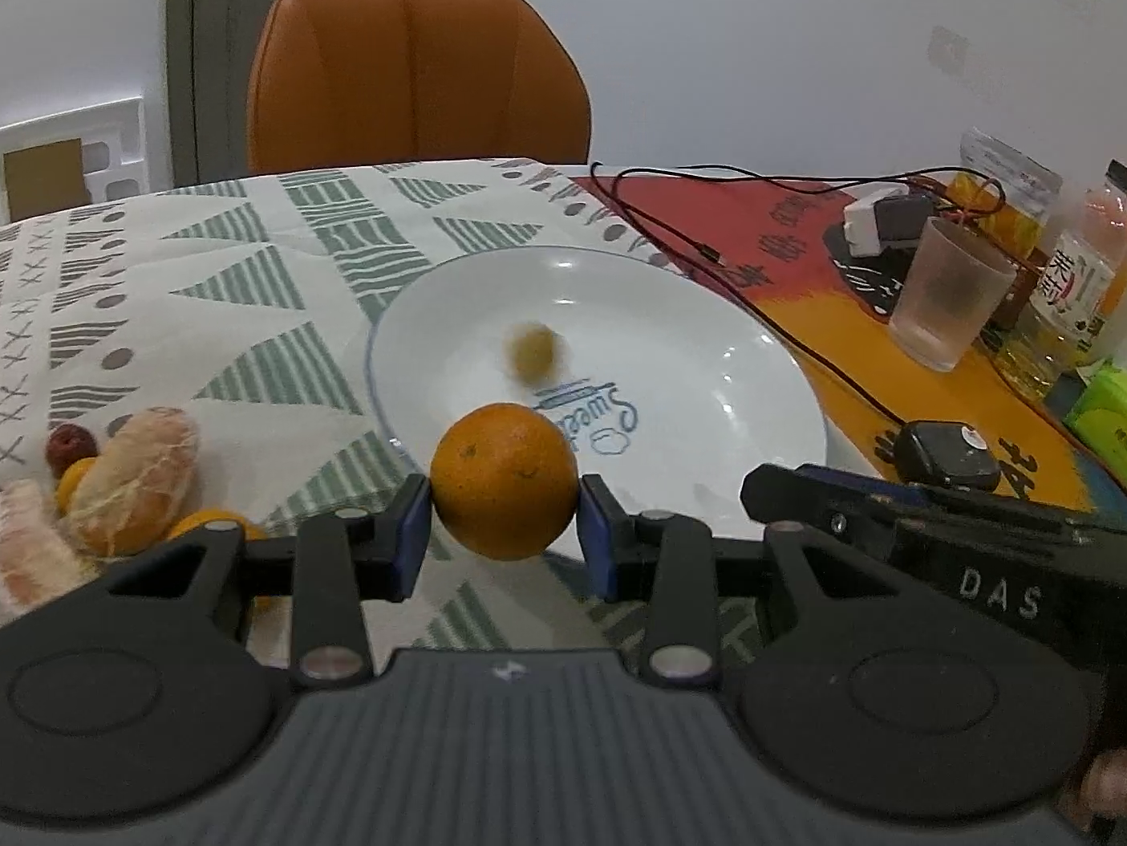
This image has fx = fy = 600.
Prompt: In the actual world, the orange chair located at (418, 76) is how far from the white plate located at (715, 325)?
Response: 0.591m

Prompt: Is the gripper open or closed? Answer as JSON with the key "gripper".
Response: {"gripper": "closed"}

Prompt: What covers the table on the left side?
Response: It is covered by a white cloth with green and grey patterns, including striped triangles.

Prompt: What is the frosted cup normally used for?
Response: It is normally used for holding drinks.

